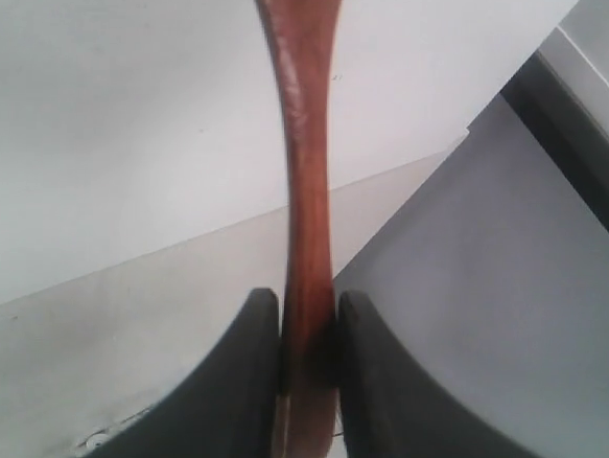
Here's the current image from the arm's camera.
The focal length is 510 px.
Operator: Estimate the camera's range to the reddish-brown wooden spoon seen at (305, 184). In millimetres, please.
Robot: 104
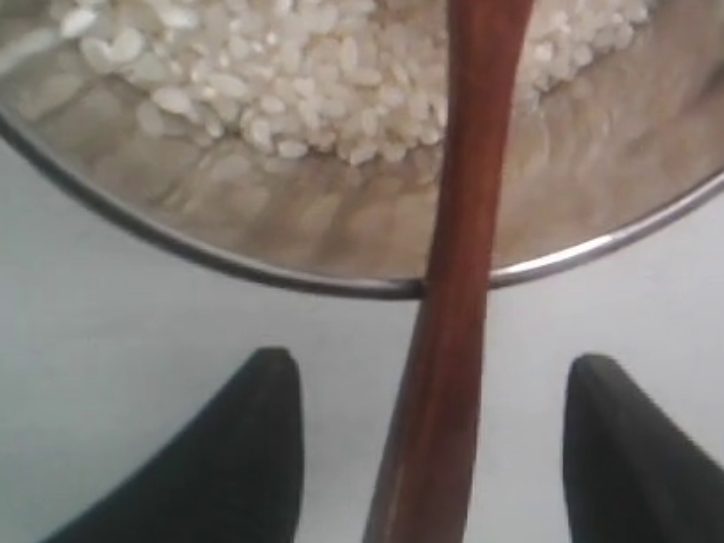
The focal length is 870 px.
Operator: Estimate the camera's range to the spoon seen at (457, 282). In millimetres, please.
Robot: 112
